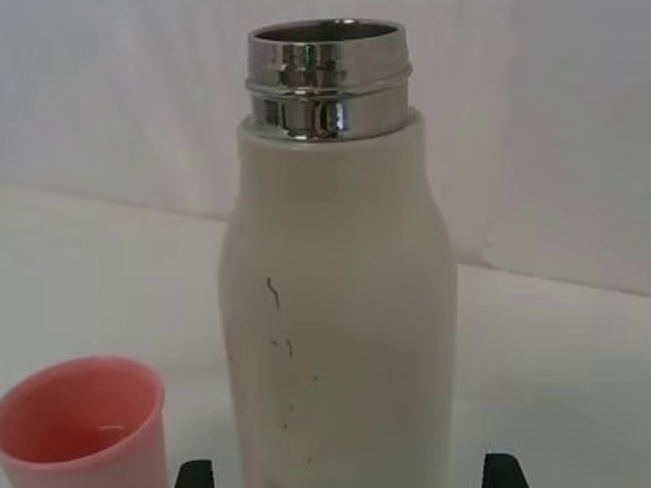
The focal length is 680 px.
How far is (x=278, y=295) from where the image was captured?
169mm

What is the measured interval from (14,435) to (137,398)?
5.0 cm

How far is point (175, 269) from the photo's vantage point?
0.560m

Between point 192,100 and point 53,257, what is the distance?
0.186m

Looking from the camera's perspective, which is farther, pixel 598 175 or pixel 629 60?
pixel 598 175

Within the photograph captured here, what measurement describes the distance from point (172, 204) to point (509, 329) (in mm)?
350

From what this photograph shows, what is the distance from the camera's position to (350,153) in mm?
159

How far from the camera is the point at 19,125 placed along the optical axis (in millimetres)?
701

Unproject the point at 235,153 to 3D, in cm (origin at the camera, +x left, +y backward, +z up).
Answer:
(7.8, -59.0, 7.9)

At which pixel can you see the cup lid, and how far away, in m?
[86,464], 0.236 m

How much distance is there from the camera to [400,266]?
0.169m

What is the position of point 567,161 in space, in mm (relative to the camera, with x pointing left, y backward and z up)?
(-165, -460, 56)

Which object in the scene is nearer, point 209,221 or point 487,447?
point 487,447

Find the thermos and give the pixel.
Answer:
(334, 336)

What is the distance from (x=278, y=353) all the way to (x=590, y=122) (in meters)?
0.343

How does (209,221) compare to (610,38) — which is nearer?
(610,38)

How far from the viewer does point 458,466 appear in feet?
1.116

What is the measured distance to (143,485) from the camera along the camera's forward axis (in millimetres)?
259

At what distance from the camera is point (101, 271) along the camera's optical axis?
0.563m
